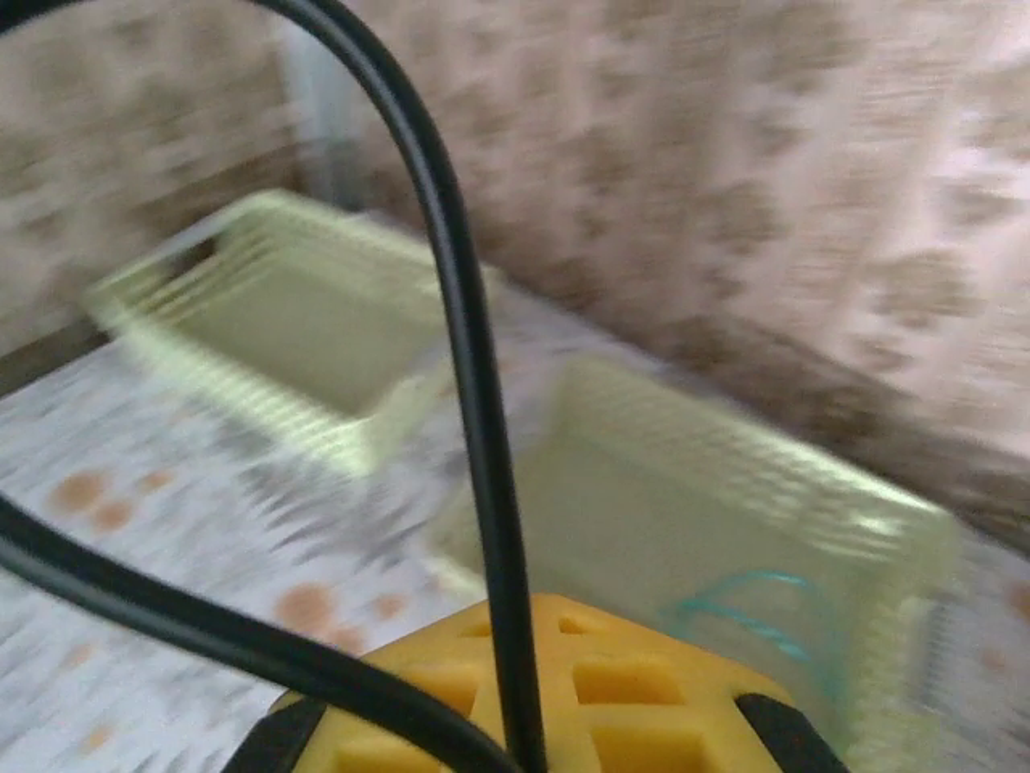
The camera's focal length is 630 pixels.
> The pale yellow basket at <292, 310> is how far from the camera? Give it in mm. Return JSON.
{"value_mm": 641}
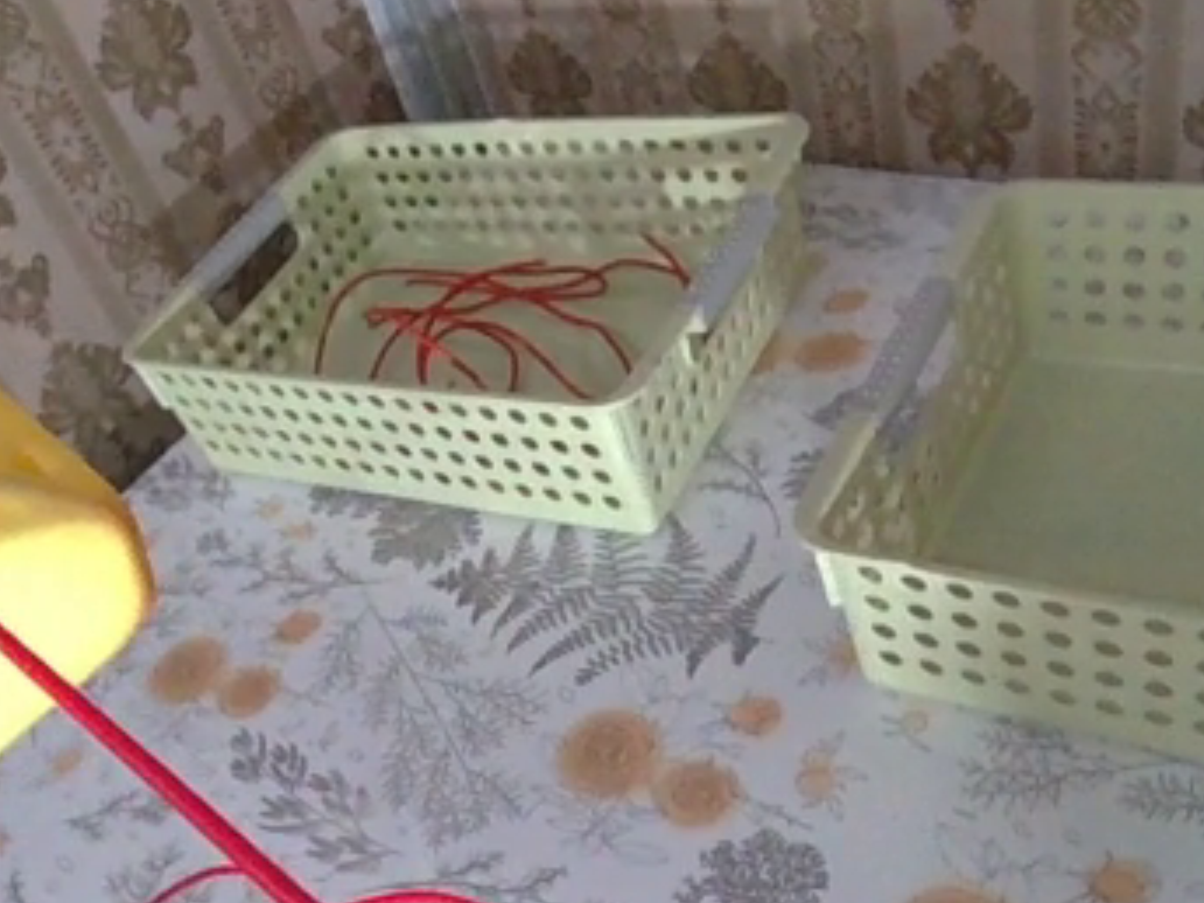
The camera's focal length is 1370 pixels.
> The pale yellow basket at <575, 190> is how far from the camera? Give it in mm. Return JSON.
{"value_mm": 721}
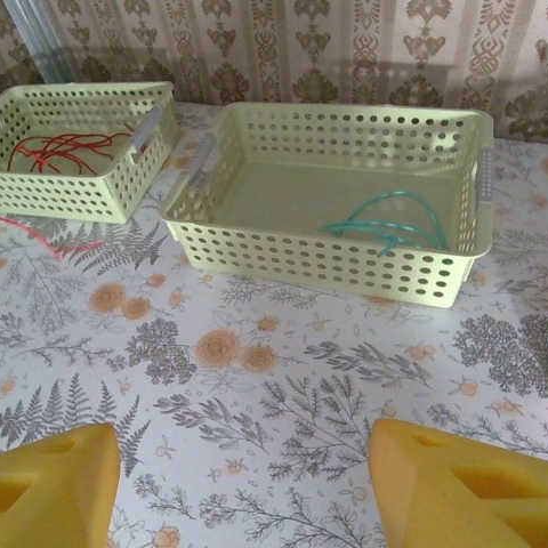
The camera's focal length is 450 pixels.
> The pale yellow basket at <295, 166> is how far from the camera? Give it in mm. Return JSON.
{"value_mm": 573}
